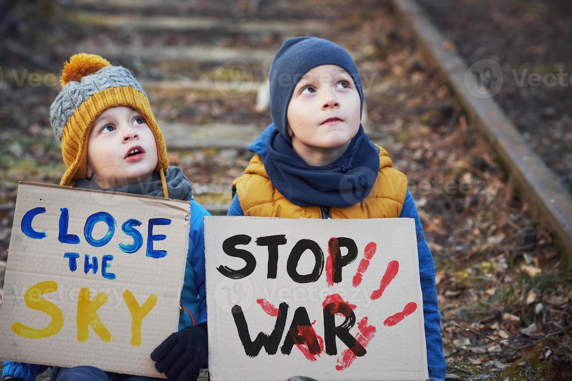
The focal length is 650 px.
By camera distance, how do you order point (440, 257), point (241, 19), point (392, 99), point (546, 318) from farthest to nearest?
point (241, 19), point (392, 99), point (440, 257), point (546, 318)

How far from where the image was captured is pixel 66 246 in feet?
7.64

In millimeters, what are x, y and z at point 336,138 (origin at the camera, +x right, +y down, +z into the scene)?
(185, -190, 2385)

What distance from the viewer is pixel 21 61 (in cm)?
583

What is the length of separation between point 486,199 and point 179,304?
2.46m

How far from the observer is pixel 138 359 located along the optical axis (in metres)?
2.25

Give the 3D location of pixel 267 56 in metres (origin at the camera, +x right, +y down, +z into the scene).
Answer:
(-0.18, -1.31, 6.35)

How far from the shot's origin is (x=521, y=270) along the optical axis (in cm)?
346

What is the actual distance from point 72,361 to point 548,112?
4.14 m

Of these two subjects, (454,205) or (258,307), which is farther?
(454,205)

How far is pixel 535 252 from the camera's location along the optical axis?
349 centimetres

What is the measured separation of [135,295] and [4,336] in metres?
0.48

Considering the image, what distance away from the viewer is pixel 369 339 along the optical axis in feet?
7.58

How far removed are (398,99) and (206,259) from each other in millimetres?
3705

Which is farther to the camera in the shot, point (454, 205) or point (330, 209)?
point (454, 205)

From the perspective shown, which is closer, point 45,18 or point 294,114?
point 294,114

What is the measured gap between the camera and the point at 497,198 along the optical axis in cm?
405

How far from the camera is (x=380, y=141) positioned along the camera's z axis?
4.95m

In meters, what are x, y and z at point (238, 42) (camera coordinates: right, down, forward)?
(-0.50, -1.53, 6.74)

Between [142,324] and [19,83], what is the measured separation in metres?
3.97

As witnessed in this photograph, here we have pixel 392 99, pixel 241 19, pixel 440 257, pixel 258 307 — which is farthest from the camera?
pixel 241 19

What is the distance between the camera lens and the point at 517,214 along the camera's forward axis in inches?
151

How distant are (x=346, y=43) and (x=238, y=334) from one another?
480cm
